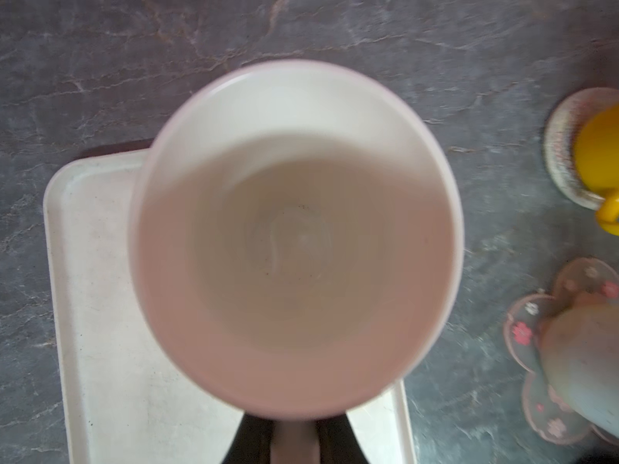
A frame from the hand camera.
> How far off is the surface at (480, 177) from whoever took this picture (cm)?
25.3 cm.
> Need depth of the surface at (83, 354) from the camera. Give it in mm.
209 mm.
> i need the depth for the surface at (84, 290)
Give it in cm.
21.1 cm.
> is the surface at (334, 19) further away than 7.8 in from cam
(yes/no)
Yes.
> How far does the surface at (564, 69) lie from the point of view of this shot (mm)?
266 mm.
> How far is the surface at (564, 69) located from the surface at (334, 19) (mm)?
227 mm.
